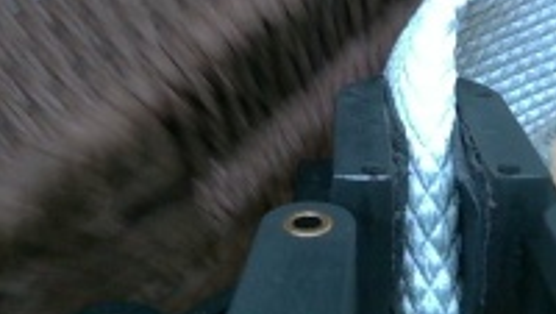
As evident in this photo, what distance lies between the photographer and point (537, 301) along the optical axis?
72mm

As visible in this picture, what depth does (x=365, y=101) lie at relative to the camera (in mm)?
93

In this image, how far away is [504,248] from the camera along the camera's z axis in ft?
0.242

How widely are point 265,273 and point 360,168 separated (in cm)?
2.0

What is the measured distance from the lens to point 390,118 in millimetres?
92

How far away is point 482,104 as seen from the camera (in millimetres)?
89

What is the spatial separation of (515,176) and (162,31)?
204mm

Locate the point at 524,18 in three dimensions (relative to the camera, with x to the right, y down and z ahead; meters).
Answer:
(0.048, -0.027, 0.112)

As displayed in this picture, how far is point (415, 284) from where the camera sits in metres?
0.082

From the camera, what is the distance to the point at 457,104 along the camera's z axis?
0.091 metres

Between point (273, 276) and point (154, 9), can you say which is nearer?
point (273, 276)

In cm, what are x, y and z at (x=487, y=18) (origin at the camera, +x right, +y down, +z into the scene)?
(3.9, -2.5, 10.5)

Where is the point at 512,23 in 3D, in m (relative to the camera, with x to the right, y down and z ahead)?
(0.046, -0.026, 0.112)

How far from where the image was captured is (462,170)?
0.082 meters

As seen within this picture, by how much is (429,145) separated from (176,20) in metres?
0.187

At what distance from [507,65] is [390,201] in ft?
0.210

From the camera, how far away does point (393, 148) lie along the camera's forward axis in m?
0.085

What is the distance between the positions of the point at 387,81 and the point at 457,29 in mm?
15

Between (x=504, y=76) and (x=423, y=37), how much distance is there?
0.042 m
